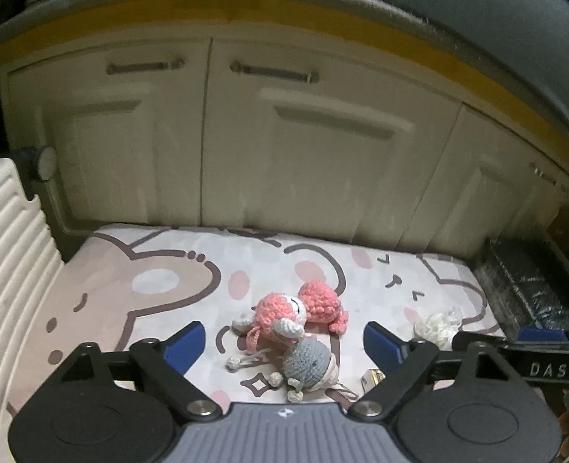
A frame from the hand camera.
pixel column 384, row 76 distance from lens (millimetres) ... 307
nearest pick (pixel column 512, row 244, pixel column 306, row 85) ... pixel column 306, row 85
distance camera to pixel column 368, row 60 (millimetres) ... 287
